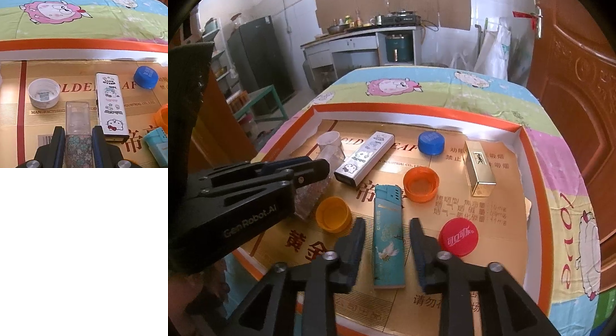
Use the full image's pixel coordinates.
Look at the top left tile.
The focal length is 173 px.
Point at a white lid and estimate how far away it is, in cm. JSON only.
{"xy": [43, 93], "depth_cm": 15.9}
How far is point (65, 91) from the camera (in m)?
0.175
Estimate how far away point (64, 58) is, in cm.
20.3
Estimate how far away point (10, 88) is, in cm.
16.7
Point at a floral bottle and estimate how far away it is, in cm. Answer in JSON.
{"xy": [80, 167], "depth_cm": 11.0}
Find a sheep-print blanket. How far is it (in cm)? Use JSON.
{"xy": [53, 14], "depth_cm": 28.9}
